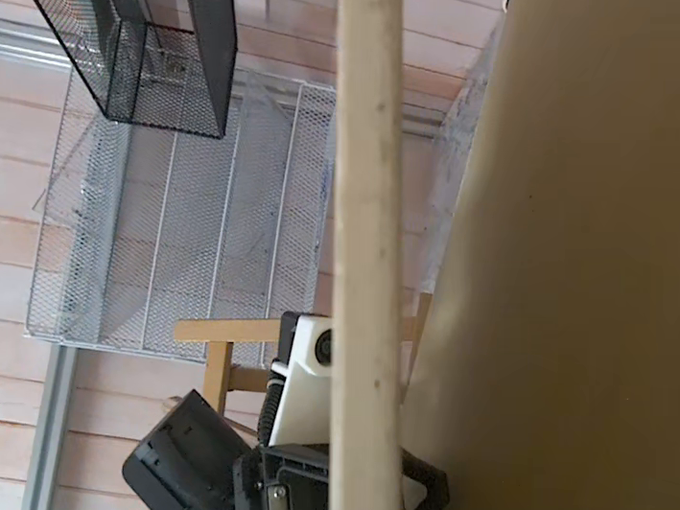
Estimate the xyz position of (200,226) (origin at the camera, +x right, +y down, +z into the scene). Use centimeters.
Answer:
(-16.4, -2.6, 78.4)

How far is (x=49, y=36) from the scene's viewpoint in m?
0.874

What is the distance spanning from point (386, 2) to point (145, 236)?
28.93 inches

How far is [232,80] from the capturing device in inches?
30.05

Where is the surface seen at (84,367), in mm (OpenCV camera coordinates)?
(-317, 136, 808)

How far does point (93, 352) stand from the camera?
2.667ft

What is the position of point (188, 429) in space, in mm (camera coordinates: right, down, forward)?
(-98, 108, 414)

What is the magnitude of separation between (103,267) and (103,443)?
20.7cm

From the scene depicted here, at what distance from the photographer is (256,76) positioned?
0.825 metres

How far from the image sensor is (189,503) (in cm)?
40.0

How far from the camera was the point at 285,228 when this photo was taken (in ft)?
2.593

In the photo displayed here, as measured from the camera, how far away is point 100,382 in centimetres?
80.6

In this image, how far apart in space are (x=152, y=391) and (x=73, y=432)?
105mm

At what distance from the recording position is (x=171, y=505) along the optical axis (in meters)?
0.401

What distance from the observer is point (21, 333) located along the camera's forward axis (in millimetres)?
807
